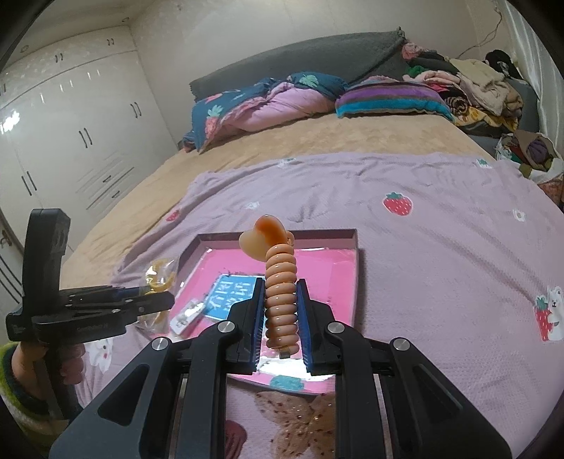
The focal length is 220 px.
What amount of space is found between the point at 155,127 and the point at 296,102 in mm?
2157

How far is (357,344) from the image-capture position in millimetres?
64

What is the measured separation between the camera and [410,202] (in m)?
0.350

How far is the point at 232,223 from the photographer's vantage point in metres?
0.458

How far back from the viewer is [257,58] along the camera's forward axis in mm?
1543

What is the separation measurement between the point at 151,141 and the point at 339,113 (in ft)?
7.720

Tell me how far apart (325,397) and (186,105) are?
2871 mm

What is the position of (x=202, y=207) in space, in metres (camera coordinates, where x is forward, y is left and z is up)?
(0.567, 0.214, 0.068)

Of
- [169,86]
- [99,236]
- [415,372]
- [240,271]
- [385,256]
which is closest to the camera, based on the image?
[415,372]

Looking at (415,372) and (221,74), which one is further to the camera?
(221,74)

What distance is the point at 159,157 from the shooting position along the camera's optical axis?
234.2cm

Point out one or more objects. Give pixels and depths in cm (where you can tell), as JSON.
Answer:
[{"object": "blue card", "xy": [233, 293], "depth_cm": 31.3}, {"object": "peach spiral hair tie", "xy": [280, 293]}]

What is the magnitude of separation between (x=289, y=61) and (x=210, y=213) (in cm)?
175.5

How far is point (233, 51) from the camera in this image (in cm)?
160.3

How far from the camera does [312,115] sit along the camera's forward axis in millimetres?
1146

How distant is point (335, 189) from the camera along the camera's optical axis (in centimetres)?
45.0

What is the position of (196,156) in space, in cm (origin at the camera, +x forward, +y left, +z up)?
(122.9, 52.0, 47.0)

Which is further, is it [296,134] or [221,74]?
[221,74]
